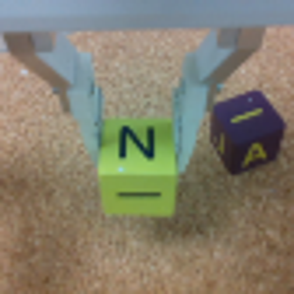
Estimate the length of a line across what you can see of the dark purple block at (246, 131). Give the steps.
True size ≈ 4.3 cm
Edges: (234, 100), (259, 162)
Size in the image = √((259 - 234)² + (162 - 100)²) = 67 px
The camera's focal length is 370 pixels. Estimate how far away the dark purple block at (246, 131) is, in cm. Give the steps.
Depth = focal length × true size / size in the image = 370 × 4.3 / 67 = 23.7 cm
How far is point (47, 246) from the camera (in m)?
0.23
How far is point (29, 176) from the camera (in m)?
0.26
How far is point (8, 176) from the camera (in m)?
0.26
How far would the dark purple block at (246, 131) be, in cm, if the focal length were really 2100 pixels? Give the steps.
Depth = focal length × true size / size in the image = 2100 × 4.3 / 67 = 134.8 cm
